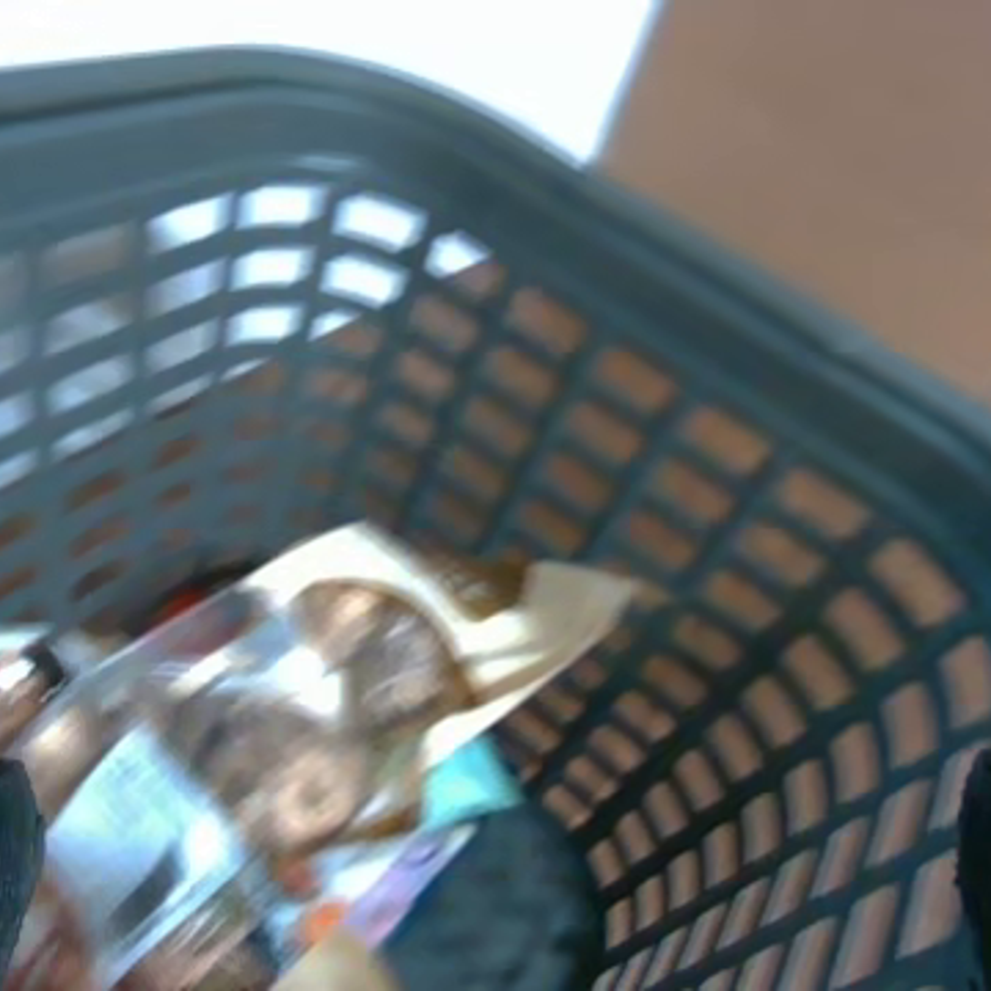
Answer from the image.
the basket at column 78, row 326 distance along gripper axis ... 0.189 m
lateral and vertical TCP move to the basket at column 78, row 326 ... left 0.113 m, then up 0.001 m
